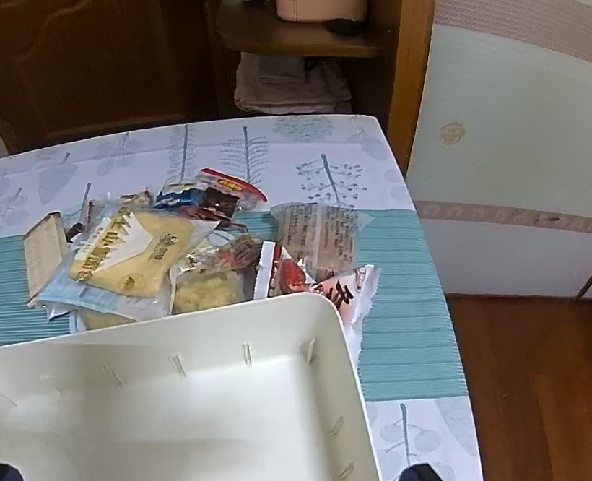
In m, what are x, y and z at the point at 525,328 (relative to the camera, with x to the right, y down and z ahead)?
(0.708, 0.224, 1.202)

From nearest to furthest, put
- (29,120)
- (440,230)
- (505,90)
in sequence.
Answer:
(505,90), (440,230), (29,120)

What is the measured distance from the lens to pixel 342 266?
41.1 cm

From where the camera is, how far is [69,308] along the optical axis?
0.40m

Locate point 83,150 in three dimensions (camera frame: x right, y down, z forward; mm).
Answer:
(-310, -149, 607)

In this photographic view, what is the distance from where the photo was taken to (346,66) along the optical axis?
1063 millimetres

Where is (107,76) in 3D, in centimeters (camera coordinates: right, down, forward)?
(-59.5, -58.7, 133.5)

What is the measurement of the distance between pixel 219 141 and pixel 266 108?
469 mm

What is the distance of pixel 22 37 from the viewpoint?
3.782 feet

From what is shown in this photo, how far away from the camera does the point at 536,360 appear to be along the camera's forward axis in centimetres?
113.5

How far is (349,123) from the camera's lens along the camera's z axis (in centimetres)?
64.1

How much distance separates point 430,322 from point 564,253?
3.113 ft

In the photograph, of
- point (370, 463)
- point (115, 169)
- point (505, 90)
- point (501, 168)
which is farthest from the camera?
point (501, 168)

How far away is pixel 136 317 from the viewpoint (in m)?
0.36

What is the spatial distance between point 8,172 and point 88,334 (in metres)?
0.44

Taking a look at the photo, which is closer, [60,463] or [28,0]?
[60,463]

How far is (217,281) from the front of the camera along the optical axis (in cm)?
40.9

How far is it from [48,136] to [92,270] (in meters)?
1.39

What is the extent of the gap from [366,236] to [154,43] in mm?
1128

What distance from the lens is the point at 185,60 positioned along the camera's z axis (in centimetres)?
134.0

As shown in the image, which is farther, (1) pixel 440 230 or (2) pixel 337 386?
(1) pixel 440 230

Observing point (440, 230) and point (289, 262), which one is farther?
point (440, 230)

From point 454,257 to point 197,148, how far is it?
78.6cm
